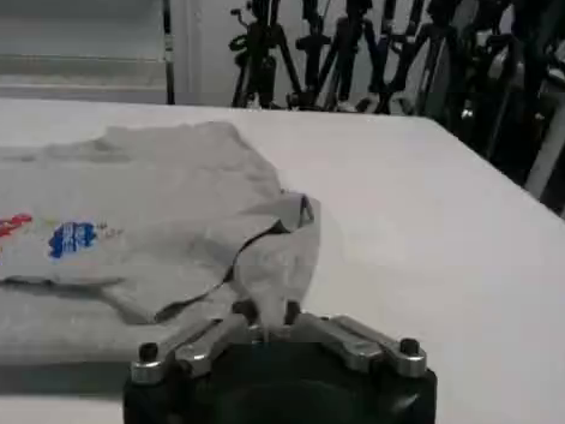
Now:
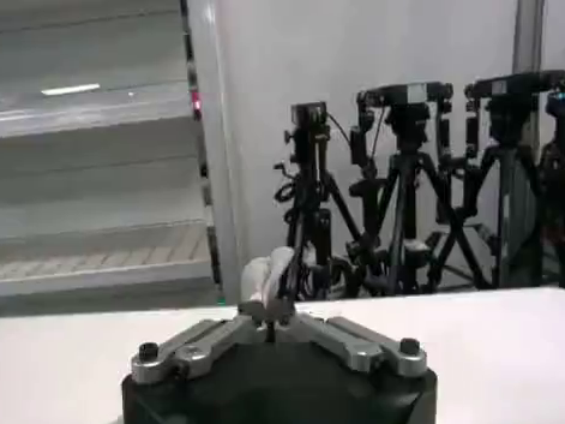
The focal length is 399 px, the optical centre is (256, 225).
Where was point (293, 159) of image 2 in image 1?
[249, 5]
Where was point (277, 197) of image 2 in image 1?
[232, 45]
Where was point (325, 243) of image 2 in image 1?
[268, 86]
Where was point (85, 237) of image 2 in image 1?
[40, 60]
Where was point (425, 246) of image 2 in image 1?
[354, 109]
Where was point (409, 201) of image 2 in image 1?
[348, 64]
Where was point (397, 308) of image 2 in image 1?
[309, 116]
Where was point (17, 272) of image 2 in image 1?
out of view
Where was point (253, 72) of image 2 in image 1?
out of view
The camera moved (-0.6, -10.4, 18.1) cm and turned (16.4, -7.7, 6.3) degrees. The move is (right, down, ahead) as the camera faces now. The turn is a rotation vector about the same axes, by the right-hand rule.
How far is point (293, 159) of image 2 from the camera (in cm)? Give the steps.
Match in image 1: (249, 5)
Lens distortion: small
With the camera's turn undone = (249, 5) rotated by (-16.4, 7.7, -6.3) degrees = (285, 135)
Disparity in y = 135 − 159 = -24 px
Pixels from centre = 135 − 225 = -90 px
Depth = (focal length × move down − pixels from centre × move ahead) ÷ disparity = (399 × (-10.4) − (-90) × 18.1) ÷ (-24) = (-4149.6 − (-1629)) ÷ (-24) = -2520.6 ÷ (-24) = 105.0 cm
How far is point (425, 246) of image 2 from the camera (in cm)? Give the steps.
Match in image 1: (354, 109)
Lens distortion: small
With the camera's turn undone = (354, 109) rotated by (-16.4, 7.7, -6.3) degrees = (400, 211)
Disparity in y = 211 − 246 = -35 px
Pixels from centre = 211 − 225 = -14 px
Depth = (focal length × move down − pixels from centre × move ahead) ÷ disparity = (399 × (-10.4) − (-14) × 18.1) ÷ (-35) = (-4149.6 − (-253.4)) ÷ (-35) = -3896.2 ÷ (-35) = 111.3 cm
